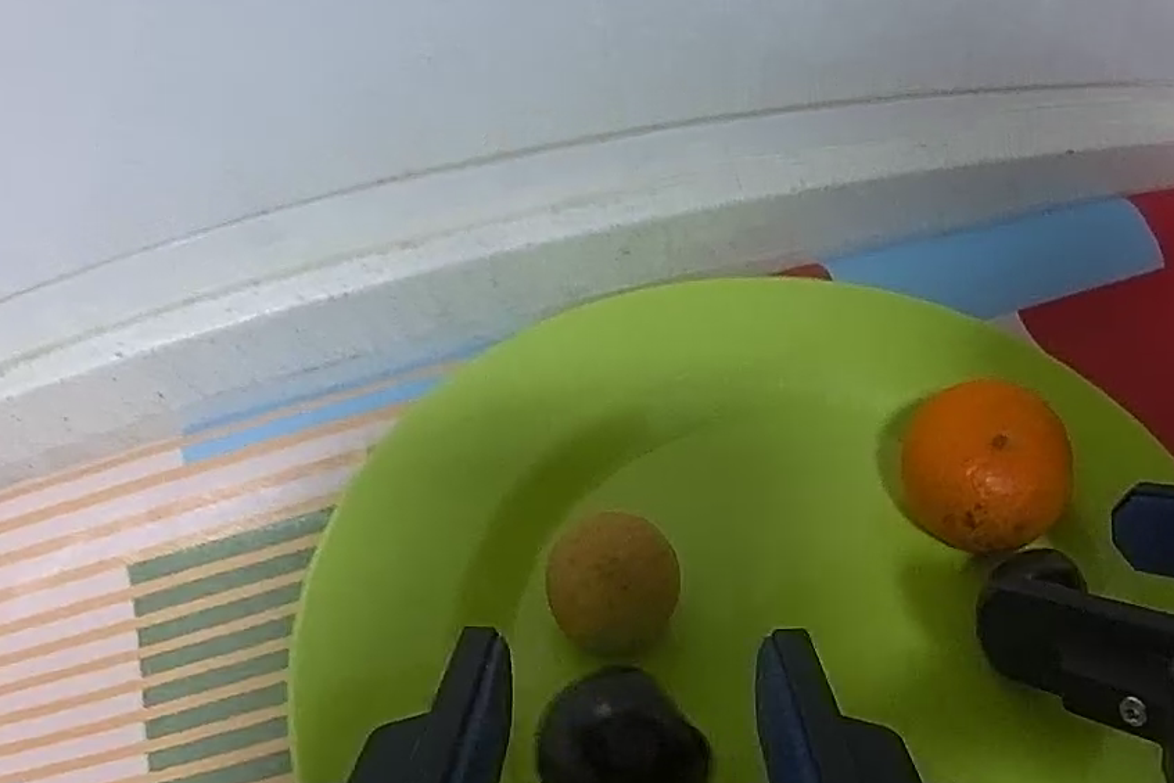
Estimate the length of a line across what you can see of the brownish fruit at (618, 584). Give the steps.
True size ≈ 2.7 cm
Opposite edges: (546, 584), (679, 584)
Apparent size = 679 - 546 = 133 px
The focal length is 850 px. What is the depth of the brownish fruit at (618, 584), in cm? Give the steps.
Distance = focal length * true size / apparent size = 850 * 2.7 / 133 = 17.3 cm
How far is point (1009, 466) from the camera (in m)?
0.175
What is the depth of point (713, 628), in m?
0.180
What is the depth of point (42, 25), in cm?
13.6
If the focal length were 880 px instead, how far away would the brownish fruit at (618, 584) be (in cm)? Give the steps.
Distance = focal length * true size / apparent size = 880 * 2.7 / 133 = 17.9 cm
